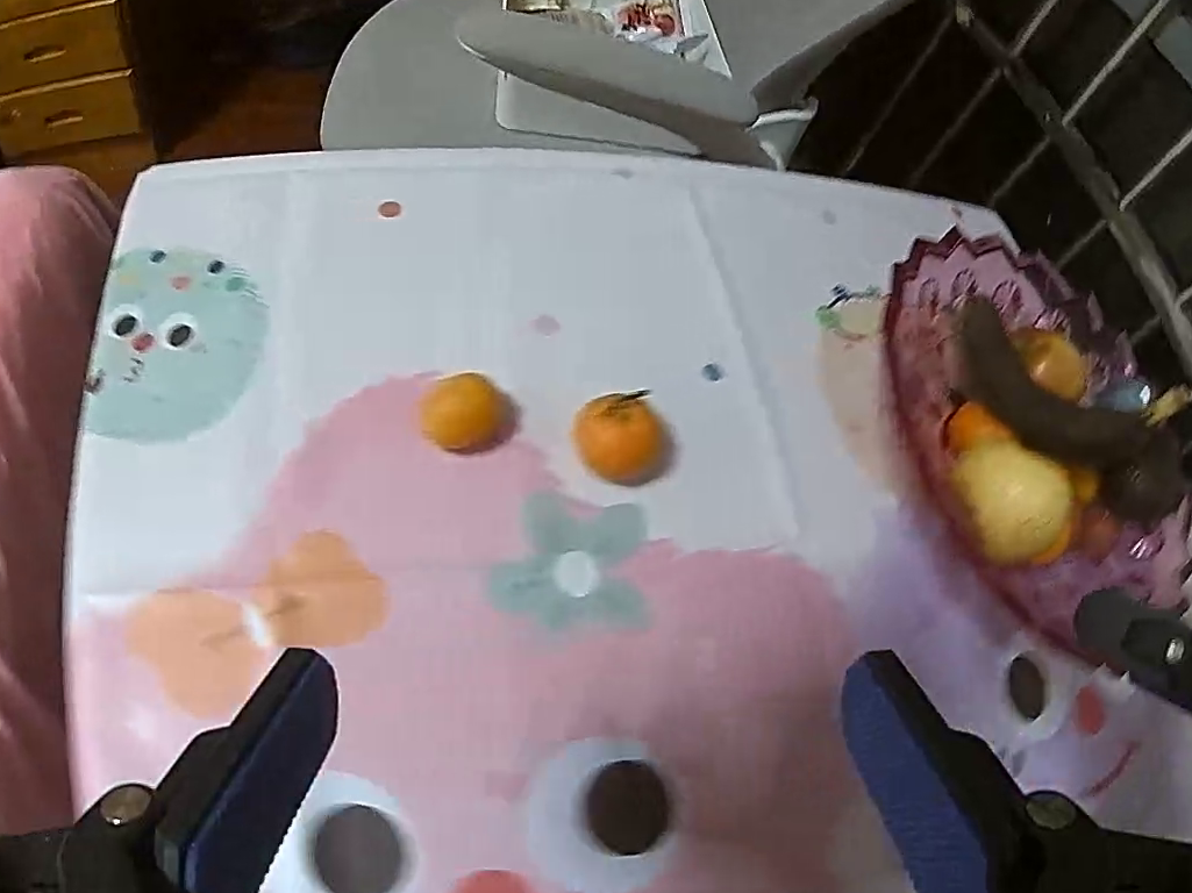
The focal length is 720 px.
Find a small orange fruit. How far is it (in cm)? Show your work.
Pixel: (620, 438)
Edge pixels: (612, 394), (630, 484)
Size in pixels = √((630 − 612)² + (484 − 394)²) = 92 px
True size ≈ 4.1 cm
Distance from the camera = focal length × true size / size in pixels = 720 × 4.1 / 92 = 32.1 cm
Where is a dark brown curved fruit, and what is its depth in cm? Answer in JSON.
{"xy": [1060, 428], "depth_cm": 32.9}
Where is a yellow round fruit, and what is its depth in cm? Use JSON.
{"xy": [1014, 495], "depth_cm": 29.8}
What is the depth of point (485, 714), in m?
0.27
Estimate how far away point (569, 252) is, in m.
0.38
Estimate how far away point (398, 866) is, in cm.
24.1
